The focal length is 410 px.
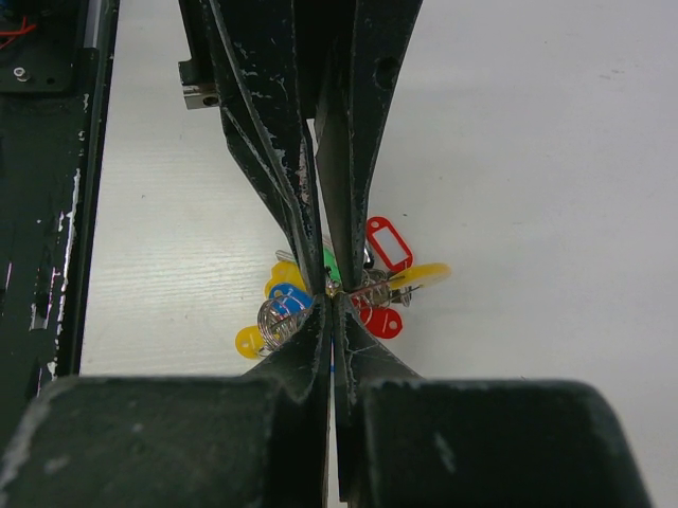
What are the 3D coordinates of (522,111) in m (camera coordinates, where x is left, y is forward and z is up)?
(-0.163, 0.364, 0.128)

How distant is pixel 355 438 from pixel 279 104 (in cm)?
9.6

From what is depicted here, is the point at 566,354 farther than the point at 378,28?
Yes

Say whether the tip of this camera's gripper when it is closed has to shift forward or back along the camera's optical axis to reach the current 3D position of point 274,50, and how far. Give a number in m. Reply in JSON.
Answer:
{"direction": "back", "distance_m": 0.042}

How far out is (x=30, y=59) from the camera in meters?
0.330

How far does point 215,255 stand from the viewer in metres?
0.303

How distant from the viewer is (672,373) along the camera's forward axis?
302mm

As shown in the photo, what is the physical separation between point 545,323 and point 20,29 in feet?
1.564

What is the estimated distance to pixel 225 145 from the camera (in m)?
0.332

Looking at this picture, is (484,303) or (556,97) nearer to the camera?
(484,303)

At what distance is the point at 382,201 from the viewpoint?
0.326m

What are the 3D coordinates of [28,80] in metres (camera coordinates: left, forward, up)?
(0.246, 0.324, 0.138)

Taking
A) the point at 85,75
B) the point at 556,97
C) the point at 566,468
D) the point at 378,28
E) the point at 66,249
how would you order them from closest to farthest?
the point at 566,468 < the point at 378,28 < the point at 66,249 < the point at 85,75 < the point at 556,97

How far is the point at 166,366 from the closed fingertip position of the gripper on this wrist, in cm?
18.1

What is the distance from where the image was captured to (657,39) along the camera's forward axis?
404 mm

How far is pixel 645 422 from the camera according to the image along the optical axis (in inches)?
11.39

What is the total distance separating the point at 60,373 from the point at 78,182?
0.140 metres

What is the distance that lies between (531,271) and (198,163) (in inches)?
10.74

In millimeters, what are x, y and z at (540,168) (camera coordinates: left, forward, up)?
(-171, 347, 73)

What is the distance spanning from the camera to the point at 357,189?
0.138m

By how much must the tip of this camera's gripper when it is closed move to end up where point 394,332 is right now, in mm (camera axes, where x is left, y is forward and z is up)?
(-41, 142, -38)

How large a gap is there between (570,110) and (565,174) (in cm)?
6.7

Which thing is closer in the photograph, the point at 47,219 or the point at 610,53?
the point at 47,219

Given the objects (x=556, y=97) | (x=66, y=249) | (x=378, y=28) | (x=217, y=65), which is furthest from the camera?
(x=556, y=97)

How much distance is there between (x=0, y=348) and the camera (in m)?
0.270

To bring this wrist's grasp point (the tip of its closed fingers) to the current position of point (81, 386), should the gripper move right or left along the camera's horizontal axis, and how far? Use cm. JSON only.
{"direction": "left", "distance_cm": 1.9}

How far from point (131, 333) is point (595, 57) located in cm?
47.0
